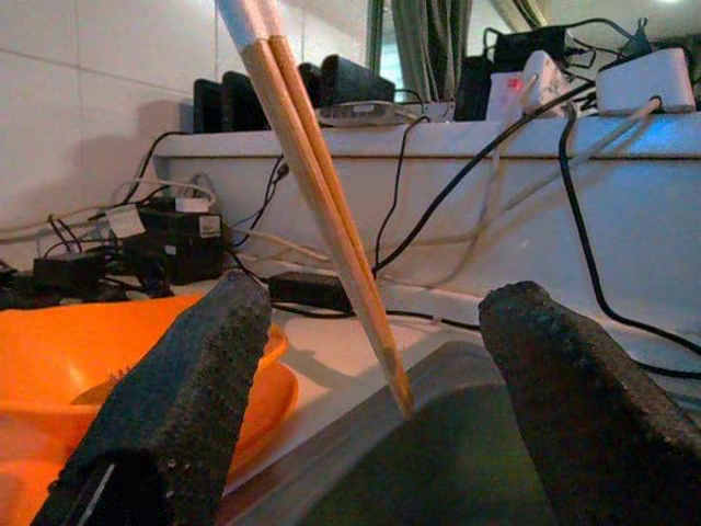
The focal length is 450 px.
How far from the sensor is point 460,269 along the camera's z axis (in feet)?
1.698

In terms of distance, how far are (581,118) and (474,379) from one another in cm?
26.3

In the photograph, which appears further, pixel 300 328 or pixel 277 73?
pixel 300 328

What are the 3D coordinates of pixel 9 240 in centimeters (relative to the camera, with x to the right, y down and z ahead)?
(-52.3, -2.7, 66.8)

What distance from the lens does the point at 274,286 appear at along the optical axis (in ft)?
1.989

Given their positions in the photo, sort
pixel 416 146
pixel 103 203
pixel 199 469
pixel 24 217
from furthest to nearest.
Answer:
pixel 103 203, pixel 24 217, pixel 416 146, pixel 199 469

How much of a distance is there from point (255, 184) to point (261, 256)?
116mm

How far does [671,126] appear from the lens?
377 mm

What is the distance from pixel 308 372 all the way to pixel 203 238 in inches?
14.67

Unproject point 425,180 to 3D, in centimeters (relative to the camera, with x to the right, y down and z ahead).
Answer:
(9.0, -9.2, 51.9)

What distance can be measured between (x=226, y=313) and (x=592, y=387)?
0.062 metres

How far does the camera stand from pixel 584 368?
0.069 m

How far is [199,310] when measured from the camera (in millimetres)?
81

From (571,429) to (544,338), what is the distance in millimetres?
16

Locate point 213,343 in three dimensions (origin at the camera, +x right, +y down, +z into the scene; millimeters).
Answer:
(-22, 14, 71)

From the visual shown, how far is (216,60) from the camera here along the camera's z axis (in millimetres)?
914

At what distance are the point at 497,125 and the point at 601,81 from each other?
101 millimetres

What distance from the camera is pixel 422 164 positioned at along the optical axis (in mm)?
521

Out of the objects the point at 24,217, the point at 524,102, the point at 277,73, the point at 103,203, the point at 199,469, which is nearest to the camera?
the point at 199,469

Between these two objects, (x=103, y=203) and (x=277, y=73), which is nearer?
(x=277, y=73)

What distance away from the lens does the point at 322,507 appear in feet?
0.799

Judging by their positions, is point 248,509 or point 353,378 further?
point 353,378

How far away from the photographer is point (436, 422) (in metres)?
0.352
